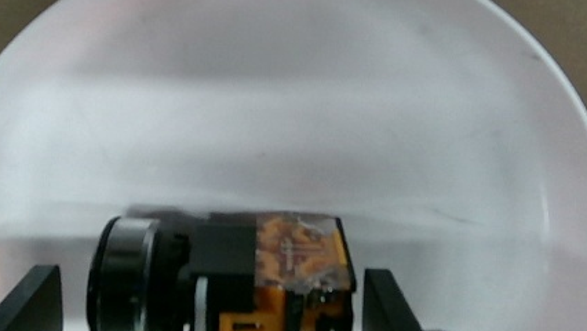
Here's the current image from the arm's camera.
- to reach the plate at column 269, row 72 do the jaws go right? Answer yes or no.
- Yes
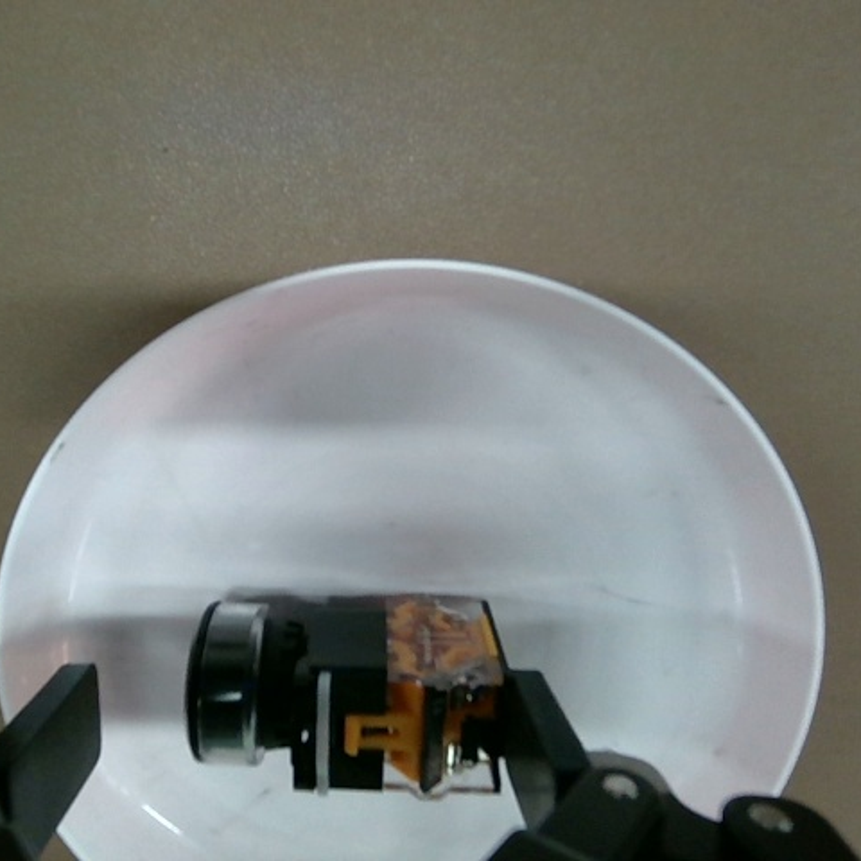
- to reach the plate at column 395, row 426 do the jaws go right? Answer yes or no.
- Yes
